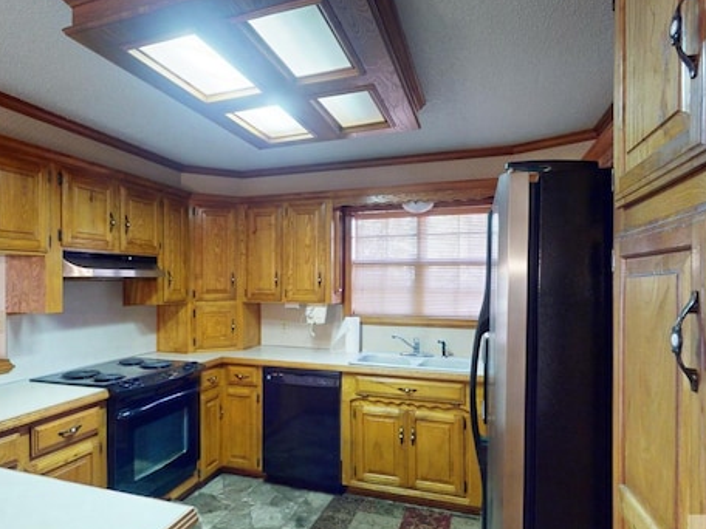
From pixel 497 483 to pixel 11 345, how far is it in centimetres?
252

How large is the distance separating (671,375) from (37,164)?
267 cm

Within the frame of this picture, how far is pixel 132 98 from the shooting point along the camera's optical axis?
2242 millimetres

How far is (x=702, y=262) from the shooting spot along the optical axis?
0.65 meters

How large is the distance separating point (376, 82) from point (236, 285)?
85.2 inches

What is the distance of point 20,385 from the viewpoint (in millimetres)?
2245

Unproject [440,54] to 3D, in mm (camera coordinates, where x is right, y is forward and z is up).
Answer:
(342, 1936, 848)

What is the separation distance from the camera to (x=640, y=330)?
0.88 metres

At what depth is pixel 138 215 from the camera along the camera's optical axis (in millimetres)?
2881

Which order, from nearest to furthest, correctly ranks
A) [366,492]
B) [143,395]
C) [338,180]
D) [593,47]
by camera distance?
[593,47] < [143,395] < [366,492] < [338,180]

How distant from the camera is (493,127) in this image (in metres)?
2.87

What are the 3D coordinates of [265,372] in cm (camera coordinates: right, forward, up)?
(-63, 311, -76)

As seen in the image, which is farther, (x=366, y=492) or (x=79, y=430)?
(x=366, y=492)

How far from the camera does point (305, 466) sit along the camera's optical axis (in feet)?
9.89

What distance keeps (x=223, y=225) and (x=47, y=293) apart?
1.47m

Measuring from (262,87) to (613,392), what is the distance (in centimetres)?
156

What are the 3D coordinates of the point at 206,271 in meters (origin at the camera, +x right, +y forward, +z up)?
(-1.14, 3.39, -0.06)

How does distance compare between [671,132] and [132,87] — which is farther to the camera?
[132,87]

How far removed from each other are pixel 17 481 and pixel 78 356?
186 centimetres

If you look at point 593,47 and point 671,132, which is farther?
point 593,47

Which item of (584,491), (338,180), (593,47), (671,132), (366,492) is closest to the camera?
(671,132)

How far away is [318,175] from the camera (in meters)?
3.68

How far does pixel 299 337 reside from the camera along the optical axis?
3738mm
